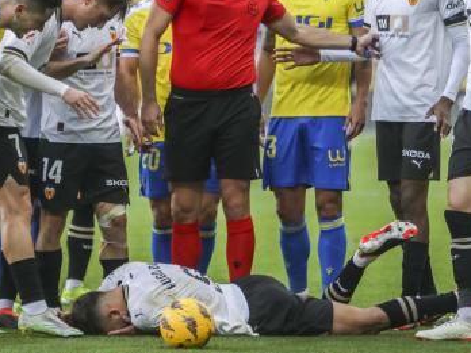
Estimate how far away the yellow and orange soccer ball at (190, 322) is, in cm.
1684.4
